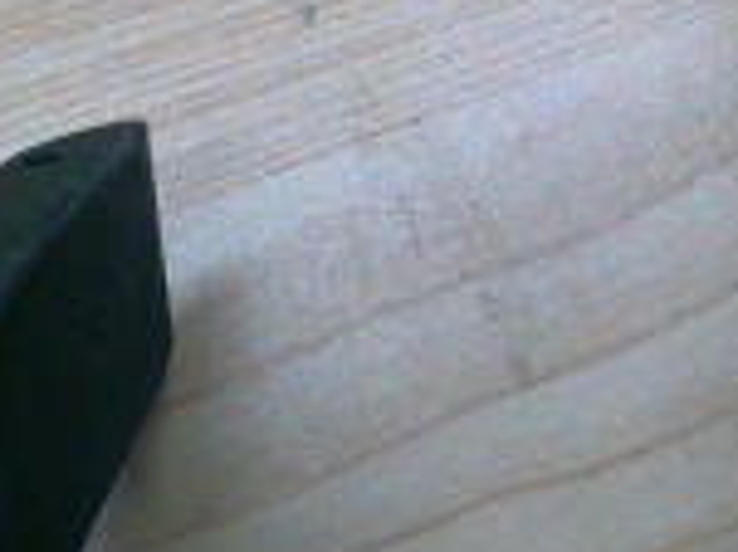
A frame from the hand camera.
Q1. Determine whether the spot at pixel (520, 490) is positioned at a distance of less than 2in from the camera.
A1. No.

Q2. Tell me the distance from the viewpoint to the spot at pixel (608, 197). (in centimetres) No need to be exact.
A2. 11cm.

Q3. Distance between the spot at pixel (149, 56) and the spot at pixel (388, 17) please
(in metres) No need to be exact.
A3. 0.03m.

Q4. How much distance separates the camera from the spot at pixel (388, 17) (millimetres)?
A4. 116mm.

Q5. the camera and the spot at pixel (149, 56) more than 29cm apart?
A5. No.

